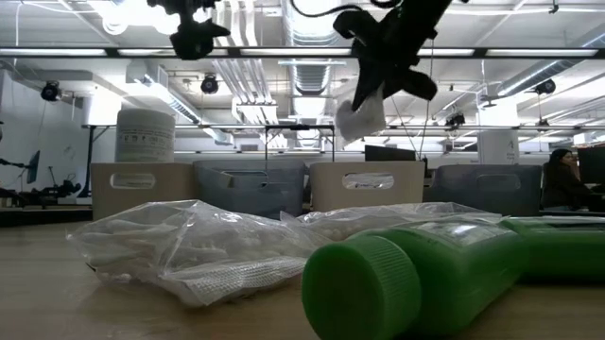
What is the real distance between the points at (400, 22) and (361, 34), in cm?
7.7
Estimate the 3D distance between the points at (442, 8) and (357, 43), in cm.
12.4
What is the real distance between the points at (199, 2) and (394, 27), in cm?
32.6
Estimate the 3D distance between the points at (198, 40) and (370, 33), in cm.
28.1
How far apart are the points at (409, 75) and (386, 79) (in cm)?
4.0
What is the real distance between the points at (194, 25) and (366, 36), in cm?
26.9
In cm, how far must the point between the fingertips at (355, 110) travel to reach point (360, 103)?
1.5
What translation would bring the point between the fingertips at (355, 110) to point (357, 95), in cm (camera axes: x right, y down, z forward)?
0.1, -1.8, -1.1
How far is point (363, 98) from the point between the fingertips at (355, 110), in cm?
2.3
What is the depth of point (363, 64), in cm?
43.6
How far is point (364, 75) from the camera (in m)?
0.437
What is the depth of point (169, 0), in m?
0.456
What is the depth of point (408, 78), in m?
0.462
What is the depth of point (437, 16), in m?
0.407
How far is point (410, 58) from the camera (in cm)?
41.6
